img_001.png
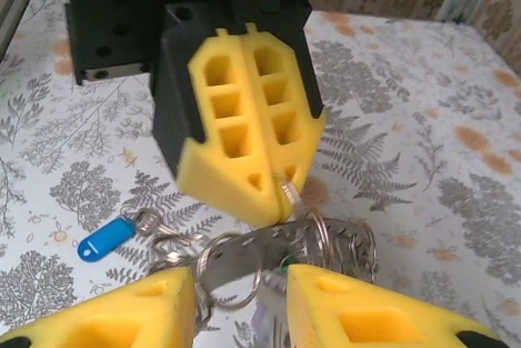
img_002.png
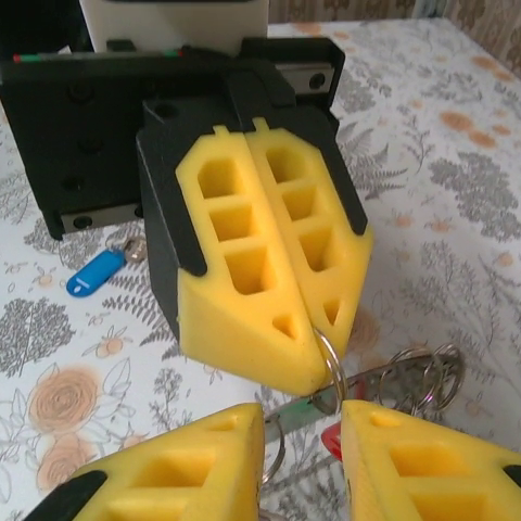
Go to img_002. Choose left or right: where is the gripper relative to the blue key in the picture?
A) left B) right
B) right
